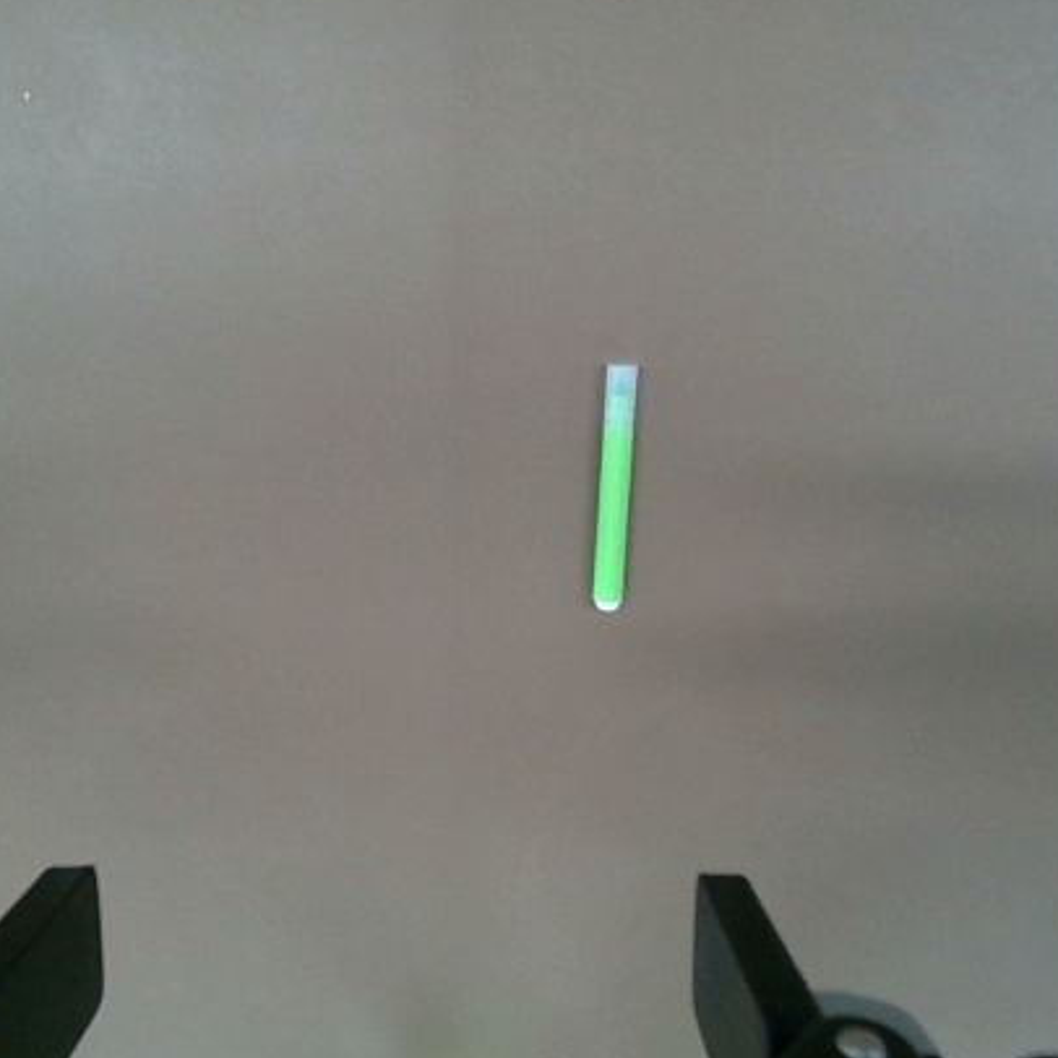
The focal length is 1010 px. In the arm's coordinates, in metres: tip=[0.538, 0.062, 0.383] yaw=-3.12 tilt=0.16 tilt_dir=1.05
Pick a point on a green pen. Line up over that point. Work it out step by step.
Green pen: at (621, 373)
Going straight down, the gripper lands at: (507, 458)
Offset right in the picture ≈ 0.058 m
Offset up in the picture ≈ 0.045 m
Picture right, in the arm's axes = (cos(yaw), sin(yaw)) = (cos(-3.12), sin(-3.12)) = (-1.000, -0.022)
Picture up, in the arm's axes = (-sin(yaw), cos(yaw)) = (0.022, -1.000)
Move = offset right × picture right + offset up × picture up = 0.058 × (-1.000, -0.022) + 0.045 × (0.022, -1.000) = (-0.057, -0.046) m
New position = tip + move = (0.538, 0.062) + (-0.057, -0.046) = (0.481, 0.016) m
Distance to move = √((-0.057)² + (-0.046)²) = 0.073 m
Lined up before the move (within 0.02 m)? 0.073 ≥ 0.02, so no
